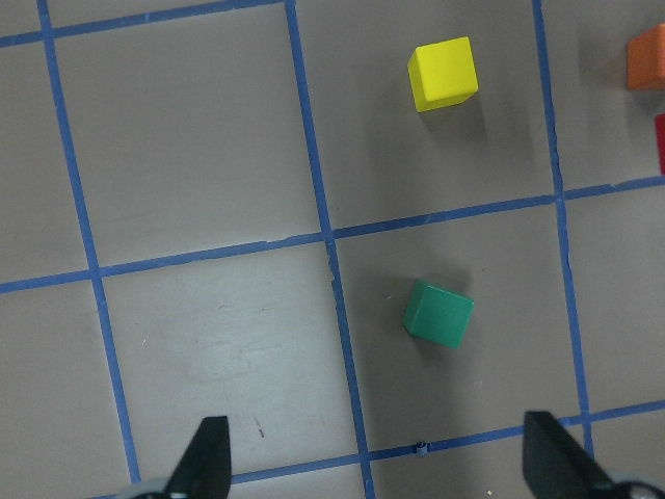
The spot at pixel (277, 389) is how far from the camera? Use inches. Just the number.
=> 19.7
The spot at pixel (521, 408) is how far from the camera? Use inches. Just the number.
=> 20.1
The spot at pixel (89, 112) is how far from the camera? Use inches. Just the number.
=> 18.6
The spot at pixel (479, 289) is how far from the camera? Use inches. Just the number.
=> 19.6
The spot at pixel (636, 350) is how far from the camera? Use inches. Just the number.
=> 20.1
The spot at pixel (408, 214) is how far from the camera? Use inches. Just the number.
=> 19.3
